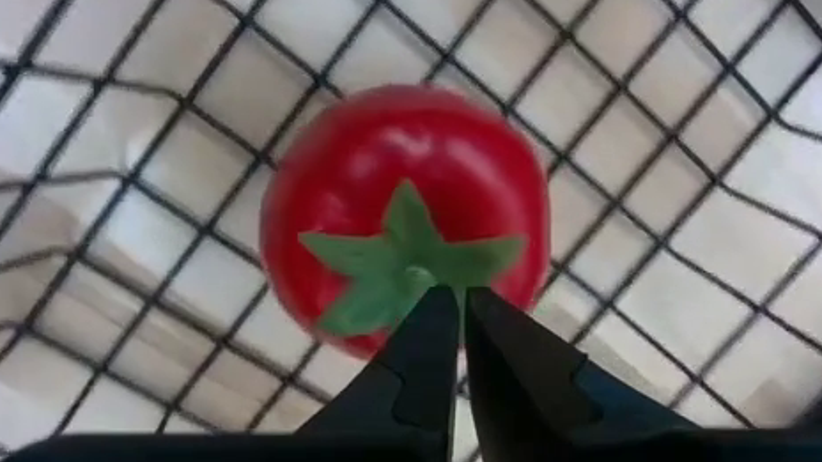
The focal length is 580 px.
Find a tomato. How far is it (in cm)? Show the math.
Location: (406, 161)
Edges: (263, 256), (541, 169)
Span in the image = √((541 - 263)² + (256 - 169)²) = 291 px
True span ≈ 6.4 cm
Distance from the camera = focal length × true span / span in the image = 580 × 6.4 / 291 = 12.8 cm
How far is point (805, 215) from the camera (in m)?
0.210
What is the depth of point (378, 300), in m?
0.114
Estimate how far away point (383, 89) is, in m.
0.130
